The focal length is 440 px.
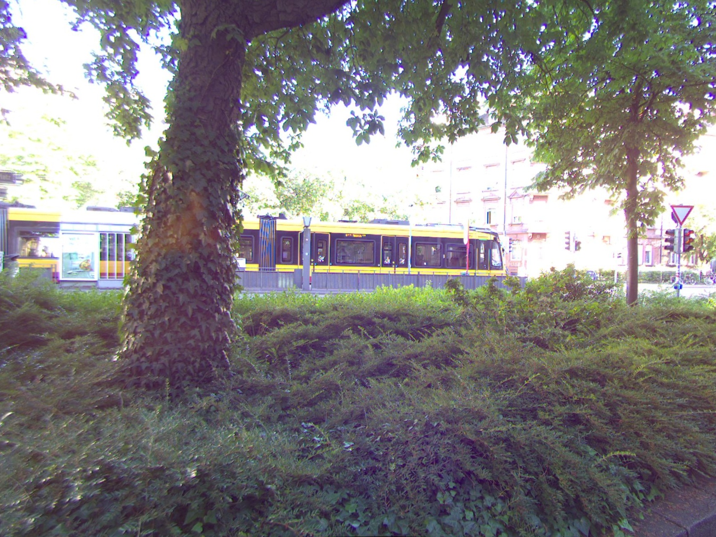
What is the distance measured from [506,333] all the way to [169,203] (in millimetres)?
3434

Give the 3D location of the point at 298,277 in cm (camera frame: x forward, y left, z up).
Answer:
(1964, 262, -39)

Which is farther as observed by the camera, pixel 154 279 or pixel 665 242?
pixel 665 242

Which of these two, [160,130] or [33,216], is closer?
[160,130]

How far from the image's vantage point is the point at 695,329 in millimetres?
5048

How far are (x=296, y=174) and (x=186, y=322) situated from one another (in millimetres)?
34987

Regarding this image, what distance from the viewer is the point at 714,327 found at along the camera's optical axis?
5.16 metres

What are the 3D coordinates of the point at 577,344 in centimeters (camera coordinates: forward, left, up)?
(481, -246, -82)

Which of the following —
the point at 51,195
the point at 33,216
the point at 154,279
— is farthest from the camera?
the point at 51,195

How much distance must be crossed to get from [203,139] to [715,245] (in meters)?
52.0

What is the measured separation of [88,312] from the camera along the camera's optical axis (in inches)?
214

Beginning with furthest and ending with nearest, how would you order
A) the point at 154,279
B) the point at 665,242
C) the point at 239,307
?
the point at 665,242
the point at 239,307
the point at 154,279

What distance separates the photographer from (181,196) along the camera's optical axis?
3316mm

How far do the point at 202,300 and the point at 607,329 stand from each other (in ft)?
15.2

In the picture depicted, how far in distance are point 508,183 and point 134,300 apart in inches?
1838

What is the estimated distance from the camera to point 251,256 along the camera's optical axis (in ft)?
70.1

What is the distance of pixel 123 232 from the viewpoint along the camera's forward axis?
3.58m

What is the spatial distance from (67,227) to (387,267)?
13847 mm

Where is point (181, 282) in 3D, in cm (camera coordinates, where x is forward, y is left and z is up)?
(335, 131, -10)

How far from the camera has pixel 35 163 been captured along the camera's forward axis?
109 ft

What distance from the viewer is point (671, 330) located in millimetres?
5347

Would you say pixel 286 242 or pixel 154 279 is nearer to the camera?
pixel 154 279

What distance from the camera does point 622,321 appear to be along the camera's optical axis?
5.56 m
